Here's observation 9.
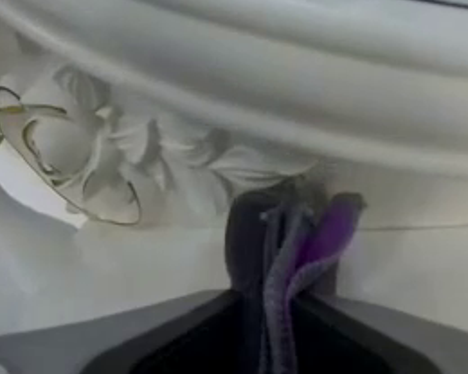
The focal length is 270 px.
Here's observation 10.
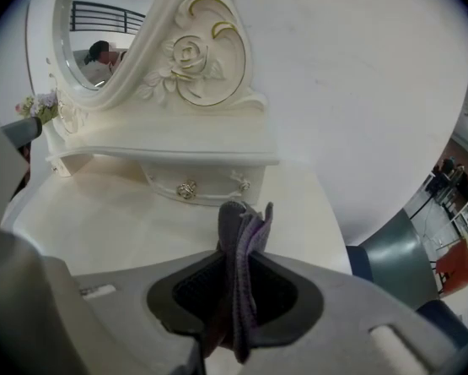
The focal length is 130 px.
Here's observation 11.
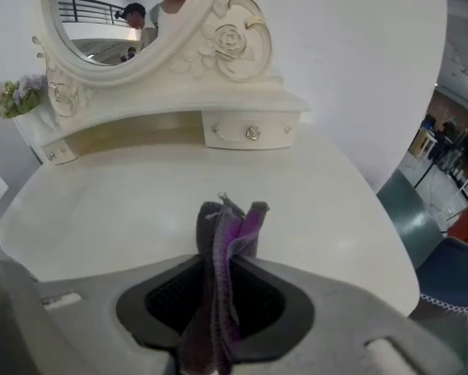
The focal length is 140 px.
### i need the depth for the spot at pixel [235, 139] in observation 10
~5.2in

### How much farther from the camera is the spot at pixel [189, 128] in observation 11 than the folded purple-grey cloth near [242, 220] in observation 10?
9.0in

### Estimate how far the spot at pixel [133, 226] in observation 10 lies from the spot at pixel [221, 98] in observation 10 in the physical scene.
~9.0in

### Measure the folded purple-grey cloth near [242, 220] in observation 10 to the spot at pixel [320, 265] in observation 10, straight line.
~4.6in

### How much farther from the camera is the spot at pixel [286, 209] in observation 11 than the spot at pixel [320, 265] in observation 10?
2.4in

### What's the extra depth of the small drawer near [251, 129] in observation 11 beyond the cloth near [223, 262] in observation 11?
~5.0in

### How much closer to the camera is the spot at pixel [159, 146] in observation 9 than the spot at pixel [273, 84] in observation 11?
5.3in

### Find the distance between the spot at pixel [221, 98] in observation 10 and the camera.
~6.9in

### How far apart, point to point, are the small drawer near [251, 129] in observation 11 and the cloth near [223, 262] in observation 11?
~7.9in

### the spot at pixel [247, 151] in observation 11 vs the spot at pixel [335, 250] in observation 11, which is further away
the spot at pixel [247, 151] in observation 11

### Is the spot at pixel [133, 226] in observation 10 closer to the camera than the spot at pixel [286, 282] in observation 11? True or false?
false

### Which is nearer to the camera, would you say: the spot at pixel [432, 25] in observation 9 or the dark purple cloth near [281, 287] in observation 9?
the spot at pixel [432, 25] in observation 9

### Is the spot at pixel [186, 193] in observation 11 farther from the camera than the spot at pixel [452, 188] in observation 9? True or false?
true

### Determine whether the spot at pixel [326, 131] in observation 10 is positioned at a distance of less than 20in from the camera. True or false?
true

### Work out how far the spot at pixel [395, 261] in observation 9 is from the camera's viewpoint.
~4.7in

